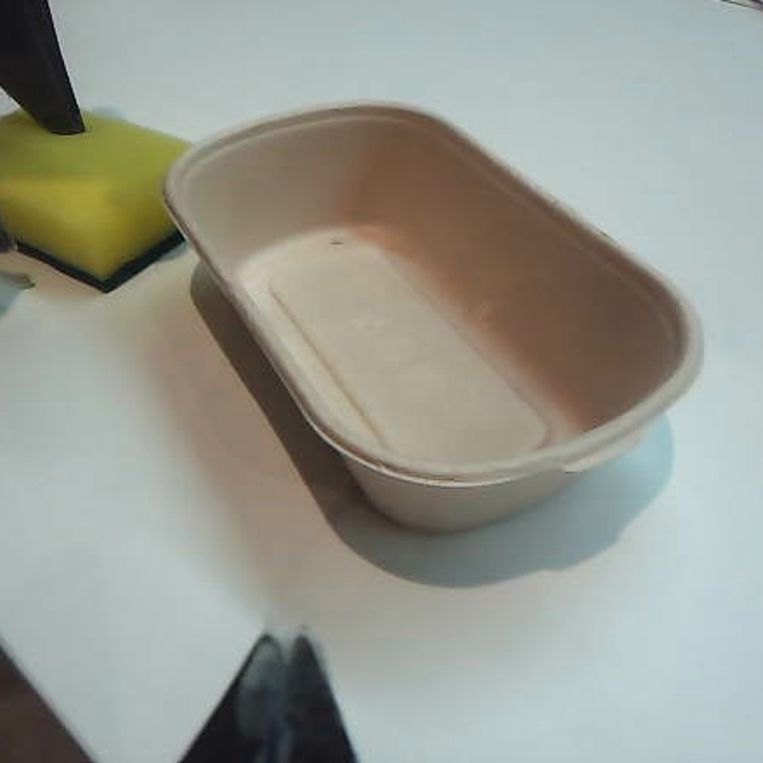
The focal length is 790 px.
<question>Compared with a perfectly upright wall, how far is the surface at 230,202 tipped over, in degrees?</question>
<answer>about 12 degrees</answer>
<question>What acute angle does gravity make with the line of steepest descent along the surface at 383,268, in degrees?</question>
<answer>about 90 degrees</answer>
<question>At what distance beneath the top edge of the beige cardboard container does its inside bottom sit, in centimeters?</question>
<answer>about 4.7 cm</answer>
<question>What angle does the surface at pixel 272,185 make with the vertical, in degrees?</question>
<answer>about 9 degrees</answer>
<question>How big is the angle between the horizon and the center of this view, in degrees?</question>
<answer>about 45 degrees</answer>
